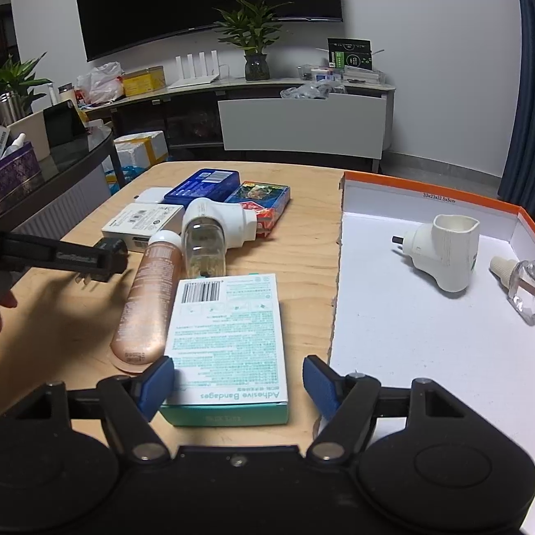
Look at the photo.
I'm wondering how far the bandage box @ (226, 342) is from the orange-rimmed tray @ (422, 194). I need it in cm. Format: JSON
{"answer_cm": 26.6}
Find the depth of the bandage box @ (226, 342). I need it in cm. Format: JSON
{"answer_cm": 17.8}
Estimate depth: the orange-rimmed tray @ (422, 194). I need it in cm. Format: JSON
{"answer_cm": 27.8}
